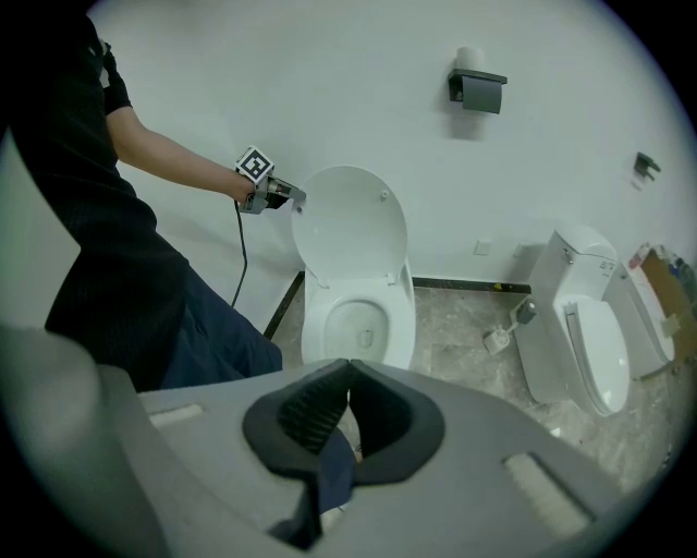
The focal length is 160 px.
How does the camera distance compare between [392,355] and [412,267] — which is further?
[412,267]

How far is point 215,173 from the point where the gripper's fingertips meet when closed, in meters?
0.437

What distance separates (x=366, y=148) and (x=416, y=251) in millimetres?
590

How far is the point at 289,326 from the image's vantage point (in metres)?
1.120

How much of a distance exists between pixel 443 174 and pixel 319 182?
1.730ft

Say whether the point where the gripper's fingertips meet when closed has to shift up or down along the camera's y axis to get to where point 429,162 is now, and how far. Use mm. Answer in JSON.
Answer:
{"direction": "up", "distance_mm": 524}

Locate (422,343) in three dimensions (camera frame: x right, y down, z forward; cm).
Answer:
(40.1, 36.5, 84.1)

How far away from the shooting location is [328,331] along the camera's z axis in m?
0.548

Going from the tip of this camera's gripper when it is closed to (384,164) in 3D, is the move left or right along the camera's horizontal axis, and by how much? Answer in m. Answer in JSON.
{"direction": "right", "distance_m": 0.156}

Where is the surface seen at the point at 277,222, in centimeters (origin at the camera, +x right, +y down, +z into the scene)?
(-49.2, -37.6, 103.1)

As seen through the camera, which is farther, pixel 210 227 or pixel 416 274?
pixel 416 274

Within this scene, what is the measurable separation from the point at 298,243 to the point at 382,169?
48.3 centimetres

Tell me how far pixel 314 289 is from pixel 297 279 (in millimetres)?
764

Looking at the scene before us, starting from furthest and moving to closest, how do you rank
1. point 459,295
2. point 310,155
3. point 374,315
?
point 459,295, point 310,155, point 374,315

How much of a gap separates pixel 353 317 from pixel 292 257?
906 mm

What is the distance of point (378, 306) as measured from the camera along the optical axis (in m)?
0.551

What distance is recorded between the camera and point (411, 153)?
548mm

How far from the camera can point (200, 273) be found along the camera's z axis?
63.8 cm

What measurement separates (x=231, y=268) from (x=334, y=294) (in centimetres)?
64.4

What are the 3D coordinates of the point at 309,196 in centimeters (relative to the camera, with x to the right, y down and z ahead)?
(-11.6, -23.6, 44.1)

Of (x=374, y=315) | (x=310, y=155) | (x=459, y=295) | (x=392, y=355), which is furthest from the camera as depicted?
(x=459, y=295)

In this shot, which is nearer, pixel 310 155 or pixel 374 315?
pixel 374 315

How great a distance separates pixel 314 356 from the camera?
49.4 centimetres

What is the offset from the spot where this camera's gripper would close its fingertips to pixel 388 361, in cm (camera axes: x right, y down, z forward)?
(11.8, 18.7, 33.6)

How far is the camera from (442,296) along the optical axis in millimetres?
1012

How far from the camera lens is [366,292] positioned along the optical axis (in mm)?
592

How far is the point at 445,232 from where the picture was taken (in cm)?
76.0
